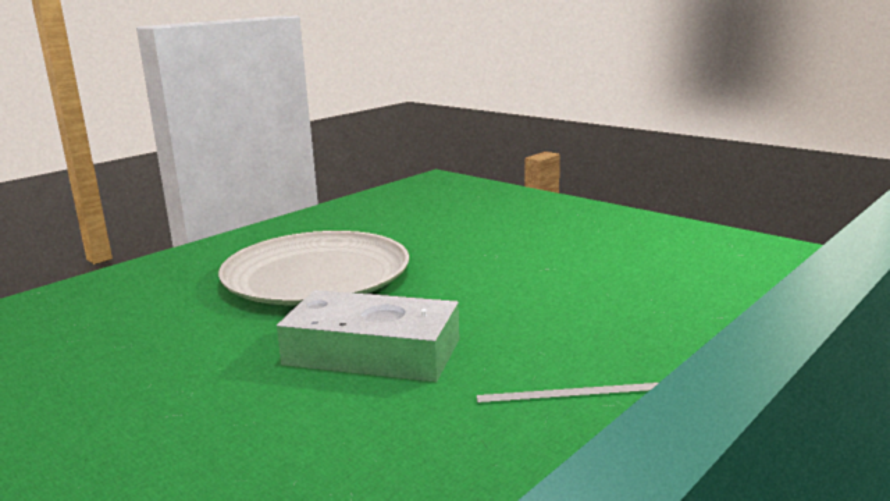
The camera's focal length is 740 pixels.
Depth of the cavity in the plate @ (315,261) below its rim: 0.8 inches
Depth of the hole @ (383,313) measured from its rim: 0.3 inches
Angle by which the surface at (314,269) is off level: 0 deg
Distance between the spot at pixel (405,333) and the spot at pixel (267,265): 15.6 inches
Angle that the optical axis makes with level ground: 20 deg
